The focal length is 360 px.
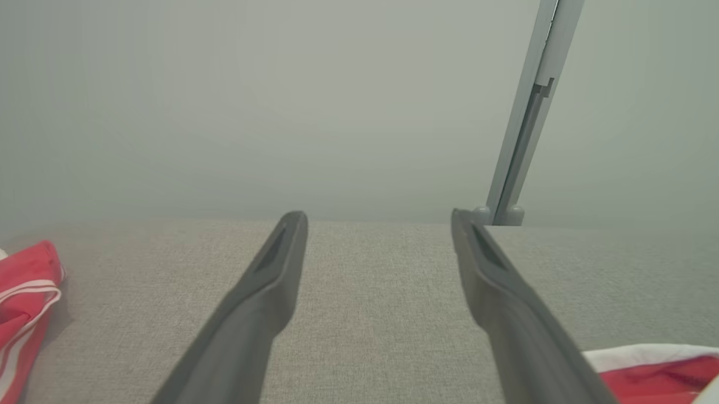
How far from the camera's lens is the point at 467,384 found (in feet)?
0.771

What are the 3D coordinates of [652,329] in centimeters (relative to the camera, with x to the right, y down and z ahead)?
(24.3, 10.7, 28.2)

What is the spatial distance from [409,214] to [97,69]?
0.566 metres

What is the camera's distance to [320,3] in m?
0.530

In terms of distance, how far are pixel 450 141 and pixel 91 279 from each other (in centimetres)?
54.6

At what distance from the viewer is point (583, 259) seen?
373mm

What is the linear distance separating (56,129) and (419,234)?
60.1cm

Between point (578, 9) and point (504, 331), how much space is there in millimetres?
675

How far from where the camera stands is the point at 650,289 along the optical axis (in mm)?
330

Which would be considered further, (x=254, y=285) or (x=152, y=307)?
(x=152, y=307)

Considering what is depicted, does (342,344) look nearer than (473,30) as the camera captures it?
Yes

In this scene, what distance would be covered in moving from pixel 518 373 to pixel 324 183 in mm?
625

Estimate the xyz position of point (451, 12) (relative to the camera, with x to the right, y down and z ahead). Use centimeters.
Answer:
(14.2, -29.3, 54.6)

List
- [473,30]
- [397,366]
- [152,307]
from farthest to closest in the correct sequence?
[473,30] > [152,307] > [397,366]

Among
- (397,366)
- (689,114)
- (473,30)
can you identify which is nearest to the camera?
(397,366)

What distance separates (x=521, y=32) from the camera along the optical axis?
565mm

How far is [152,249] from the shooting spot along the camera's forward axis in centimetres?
36.3

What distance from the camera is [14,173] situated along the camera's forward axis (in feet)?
2.057

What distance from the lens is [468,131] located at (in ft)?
2.123

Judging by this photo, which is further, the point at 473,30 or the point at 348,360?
the point at 473,30

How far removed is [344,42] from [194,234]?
1.182ft

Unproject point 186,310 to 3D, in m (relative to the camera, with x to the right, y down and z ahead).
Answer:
(-0.132, 0.083, 0.287)

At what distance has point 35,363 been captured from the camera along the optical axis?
0.799 ft
